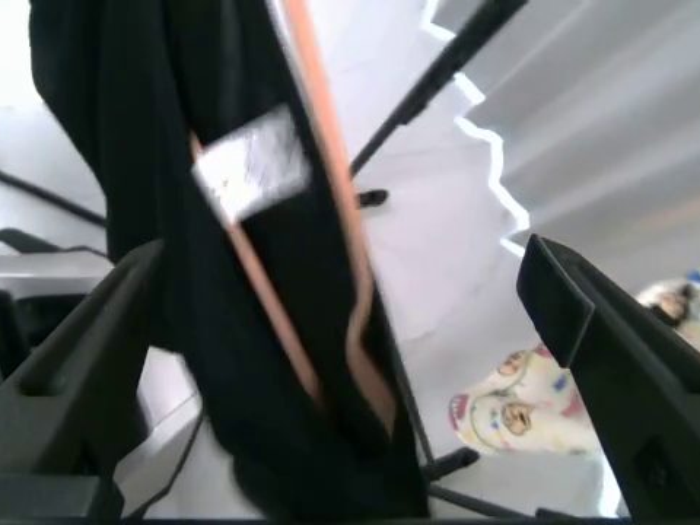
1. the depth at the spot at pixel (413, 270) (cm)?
131.9
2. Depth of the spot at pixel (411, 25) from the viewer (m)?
1.512
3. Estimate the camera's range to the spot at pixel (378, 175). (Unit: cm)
135.5
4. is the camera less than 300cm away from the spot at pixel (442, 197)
Yes
